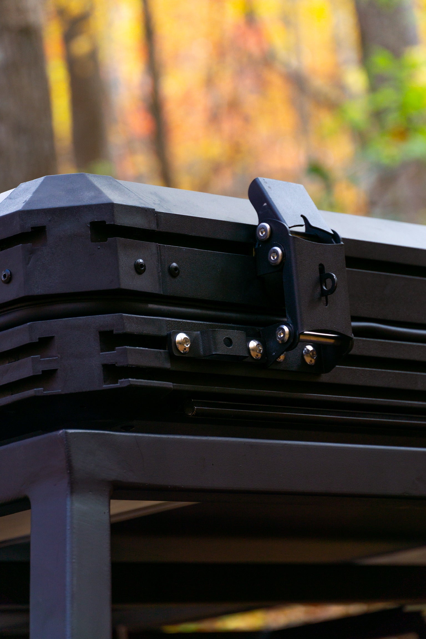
Prompt: So how far away from us is the spot at [24, 457] in this picture?
[1] 473 mm
[2] 691 mm
Response: [2] 691 mm

Prompt: Please tell me the depth of the spot at [407, 434] as seen from the camera.
[1] 872 mm
[2] 496 mm
[3] 283 mm
Response: [1] 872 mm

Prompt: what is distance of the metal latch located at [302, 273] to the camera
[1] 1287 mm
[2] 452 mm
[3] 2173 mm
[4] 763 mm
Response: [4] 763 mm

Prompt: Tell me the distance between the spot at [407, 434] and the metal latch located at [302, 273].
[1] 184 mm
[2] 313 mm
Response: [1] 184 mm

